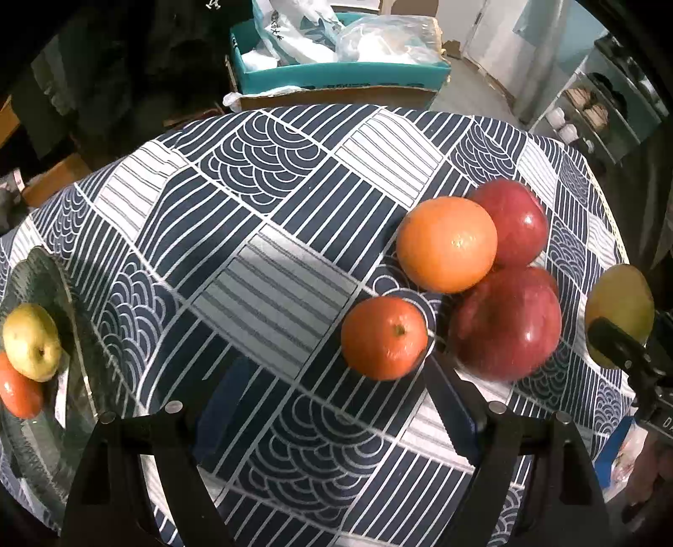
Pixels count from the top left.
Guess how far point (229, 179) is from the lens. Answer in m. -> 0.157
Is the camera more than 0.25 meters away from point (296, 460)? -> no
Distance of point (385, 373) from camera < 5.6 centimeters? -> no
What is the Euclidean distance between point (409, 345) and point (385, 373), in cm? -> 1.8
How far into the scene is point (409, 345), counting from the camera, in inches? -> 4.6
